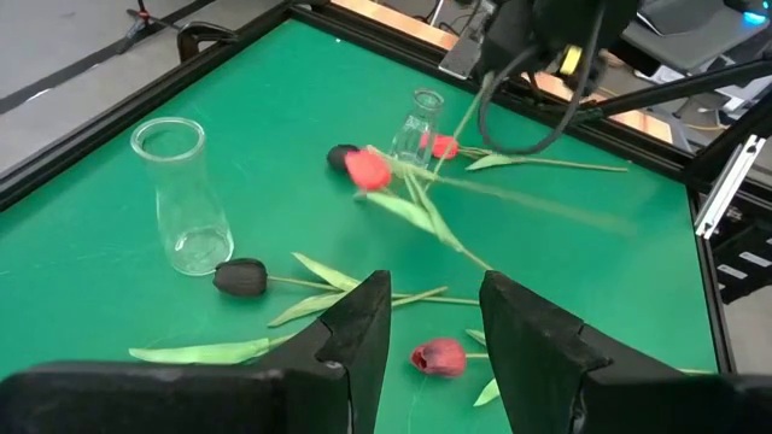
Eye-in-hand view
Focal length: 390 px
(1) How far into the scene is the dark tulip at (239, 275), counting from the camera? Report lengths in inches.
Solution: Roughly 13.2 inches.
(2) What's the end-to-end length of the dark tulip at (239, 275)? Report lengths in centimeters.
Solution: That's around 4.4 centimeters.
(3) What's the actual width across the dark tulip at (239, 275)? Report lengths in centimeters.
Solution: Around 3.1 centimeters across.
